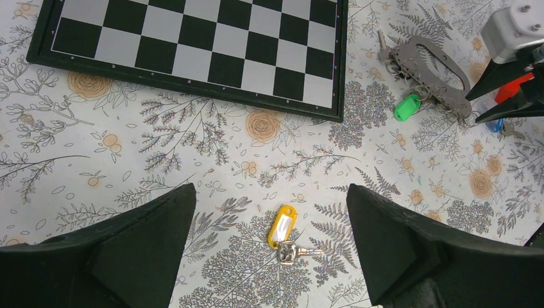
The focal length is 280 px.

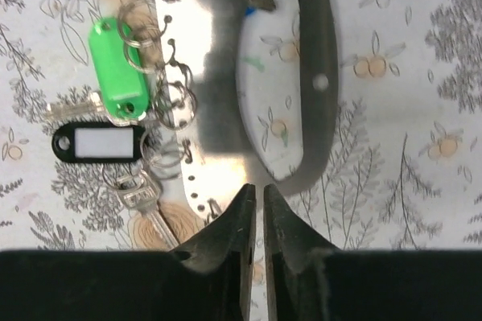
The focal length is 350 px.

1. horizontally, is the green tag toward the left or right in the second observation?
left
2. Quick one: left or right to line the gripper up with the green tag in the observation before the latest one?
right
